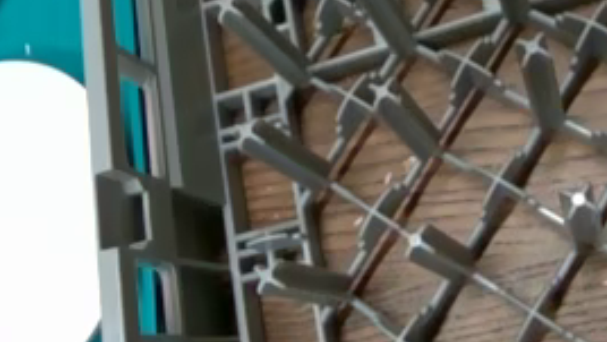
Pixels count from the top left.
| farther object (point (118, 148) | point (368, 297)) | Point (368, 297). |
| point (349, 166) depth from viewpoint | 35 cm. |
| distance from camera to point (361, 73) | 35 cm. |
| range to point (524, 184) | 32 cm. |
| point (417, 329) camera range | 31 cm. |
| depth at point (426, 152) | 32 cm. |
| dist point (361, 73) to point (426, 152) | 6 cm. |
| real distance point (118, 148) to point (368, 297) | 13 cm. |
